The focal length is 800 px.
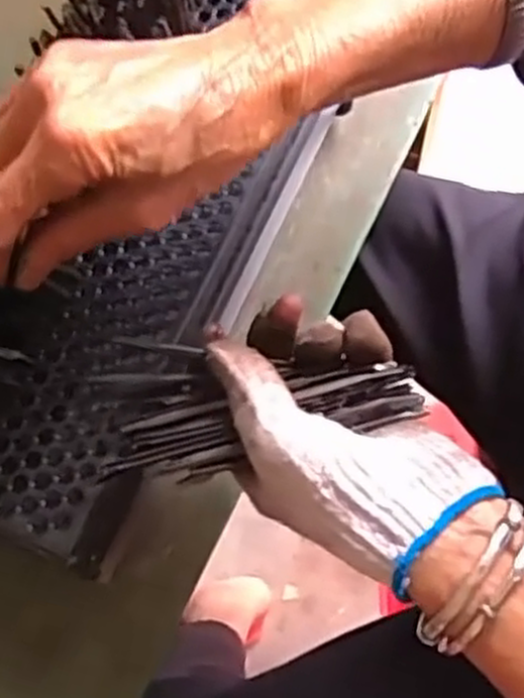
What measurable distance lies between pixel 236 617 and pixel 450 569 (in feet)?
2.068

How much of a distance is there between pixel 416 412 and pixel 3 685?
10.43 inches

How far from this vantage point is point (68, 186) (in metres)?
0.279

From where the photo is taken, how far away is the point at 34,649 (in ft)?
1.429

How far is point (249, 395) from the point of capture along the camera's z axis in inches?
12.97

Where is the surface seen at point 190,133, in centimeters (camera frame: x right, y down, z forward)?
(-2.5, -7.7, 28.4)

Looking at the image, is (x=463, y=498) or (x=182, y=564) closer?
(x=463, y=498)

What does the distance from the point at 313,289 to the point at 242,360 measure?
0.478 ft

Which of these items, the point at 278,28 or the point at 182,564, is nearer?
the point at 278,28

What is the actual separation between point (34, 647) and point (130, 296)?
19.6cm

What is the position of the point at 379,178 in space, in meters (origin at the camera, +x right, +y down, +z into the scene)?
(0.072, -0.106, 0.487)

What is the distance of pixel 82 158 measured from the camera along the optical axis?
27.2 cm

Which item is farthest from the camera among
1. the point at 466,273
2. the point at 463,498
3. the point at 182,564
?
the point at 466,273

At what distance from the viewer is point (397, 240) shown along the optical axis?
0.548 meters

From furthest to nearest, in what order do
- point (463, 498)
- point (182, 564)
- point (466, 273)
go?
point (466, 273) > point (182, 564) > point (463, 498)

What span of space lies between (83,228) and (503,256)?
0.323 meters

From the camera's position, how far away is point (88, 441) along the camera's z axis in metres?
0.373

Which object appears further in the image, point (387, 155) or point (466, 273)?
point (466, 273)

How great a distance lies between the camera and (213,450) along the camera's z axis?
1.115 ft

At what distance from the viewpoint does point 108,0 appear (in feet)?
1.294

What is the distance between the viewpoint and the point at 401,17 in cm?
30.4

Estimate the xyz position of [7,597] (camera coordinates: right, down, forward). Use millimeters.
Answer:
(-136, 133, 441)

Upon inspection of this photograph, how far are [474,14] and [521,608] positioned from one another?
22.9 centimetres
